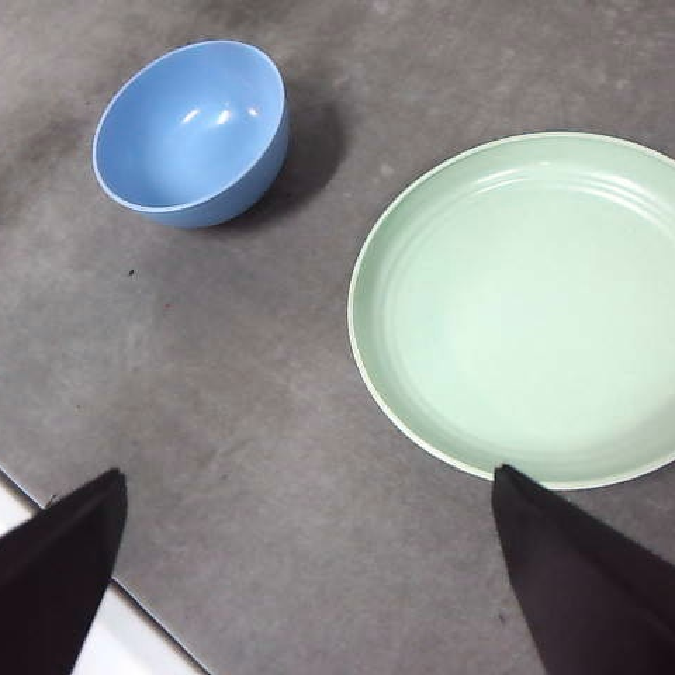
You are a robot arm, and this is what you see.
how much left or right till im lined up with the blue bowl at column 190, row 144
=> Best guess: 88 millimeters to the left.
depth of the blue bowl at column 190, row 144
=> 467 millimeters from the camera.
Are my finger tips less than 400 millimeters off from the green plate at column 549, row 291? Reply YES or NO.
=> YES
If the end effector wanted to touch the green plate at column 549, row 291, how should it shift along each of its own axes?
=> It's 130 millimeters to the right, 31 millimeters down and 228 millimeters forward in the gripper's frame.
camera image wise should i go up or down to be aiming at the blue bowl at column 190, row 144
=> Up.
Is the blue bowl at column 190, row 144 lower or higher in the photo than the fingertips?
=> The blue bowl at column 190, row 144 is higher in the photo.
